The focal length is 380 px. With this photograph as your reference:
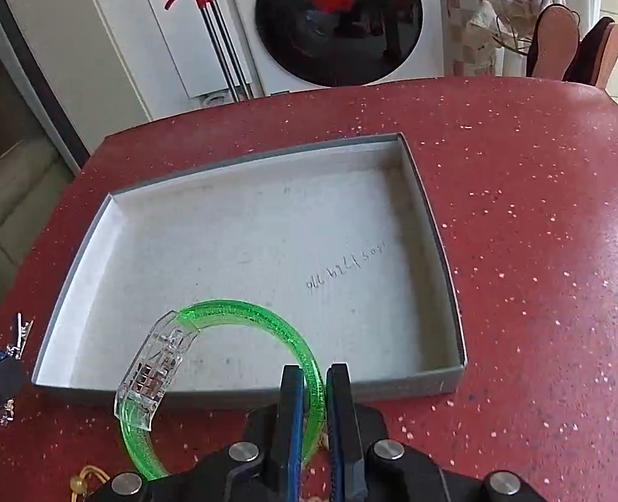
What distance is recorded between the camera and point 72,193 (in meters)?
0.452

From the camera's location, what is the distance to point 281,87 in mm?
1182

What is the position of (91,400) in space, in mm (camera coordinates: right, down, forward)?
(-153, 101, 219)

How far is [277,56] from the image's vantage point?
1094 millimetres

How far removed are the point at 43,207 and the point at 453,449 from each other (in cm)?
124.0

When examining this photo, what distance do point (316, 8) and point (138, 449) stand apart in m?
1.155

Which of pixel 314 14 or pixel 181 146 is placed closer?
pixel 181 146

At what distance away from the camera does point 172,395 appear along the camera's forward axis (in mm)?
193

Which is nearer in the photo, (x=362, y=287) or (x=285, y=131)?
(x=362, y=287)

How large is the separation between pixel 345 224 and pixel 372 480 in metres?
0.235

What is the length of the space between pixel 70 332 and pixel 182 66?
113.0cm

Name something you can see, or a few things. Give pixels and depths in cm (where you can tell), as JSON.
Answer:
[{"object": "red counter", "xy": [568, 262], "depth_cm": 23.0}, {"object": "bare grey tray", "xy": [260, 163], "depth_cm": 32.8}, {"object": "green bangle", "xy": [229, 347]}]

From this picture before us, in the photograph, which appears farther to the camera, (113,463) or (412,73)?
(412,73)

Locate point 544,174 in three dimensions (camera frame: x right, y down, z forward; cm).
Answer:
(21.2, -7.3, 29.1)

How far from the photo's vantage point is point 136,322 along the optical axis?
27.1 centimetres

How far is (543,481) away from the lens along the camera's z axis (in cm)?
14.6

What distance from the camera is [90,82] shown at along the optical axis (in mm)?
842

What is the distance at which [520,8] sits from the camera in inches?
27.03
